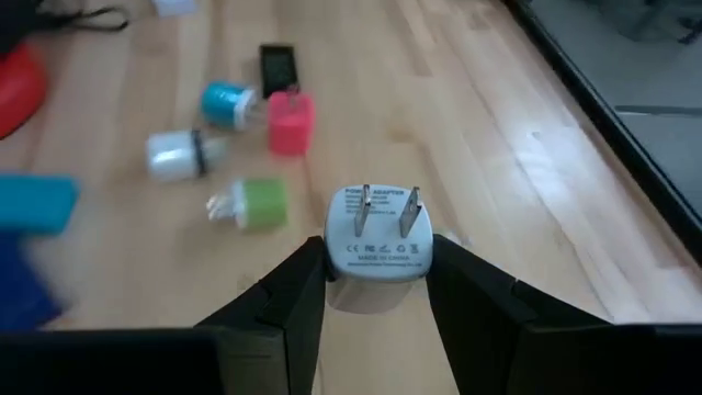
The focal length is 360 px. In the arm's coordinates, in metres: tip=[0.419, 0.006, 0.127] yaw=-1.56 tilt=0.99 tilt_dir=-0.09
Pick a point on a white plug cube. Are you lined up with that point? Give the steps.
White plug cube: pixel (376, 244)
Spot straight below the gripper: (385, 255)
Error right in the image: about -0.005 m
Error up in the image: about -0.002 m
Image right, in the arm's axes = (cos(yaw), sin(yaw)) = (cos(-1.56), sin(-1.56)) = (0.011, -1.000)
Image up, in the arm's axes = (-sin(yaw), cos(yaw)) = (1.000, 0.011)
Move = error right * image right + error up * image up = -0.005 * (0.011, -1.000) + (-0.002) * (1.000, 0.011) = (-0.002, 0.005) m
Goal = tip + move = (0.419, 0.006) + (-0.002, 0.005) = (0.417, 0.011) m
Length of the move = sqrt((-0.002)^2 + 0.005^2) = 0.005 m
Lined up (within 0.02 m)? 0.005 < 0.02, so yes
